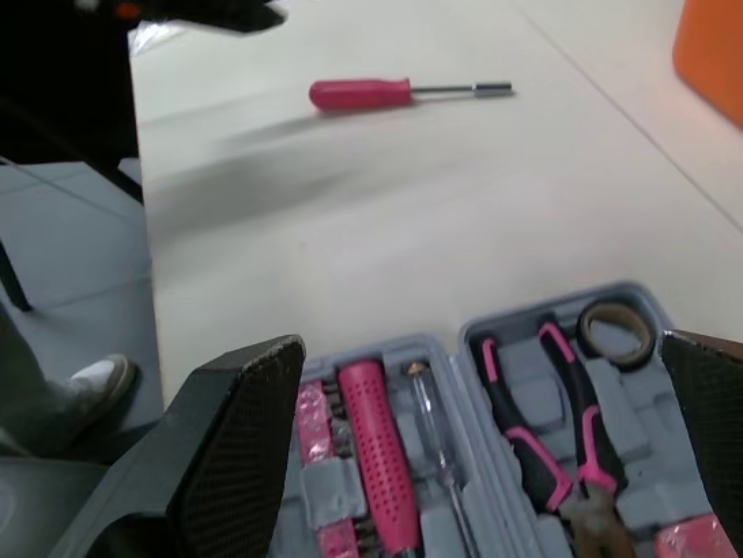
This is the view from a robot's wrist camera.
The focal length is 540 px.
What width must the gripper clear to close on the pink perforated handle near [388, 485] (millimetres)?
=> 22 millimeters
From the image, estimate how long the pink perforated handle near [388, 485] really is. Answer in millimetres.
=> 99 millimeters
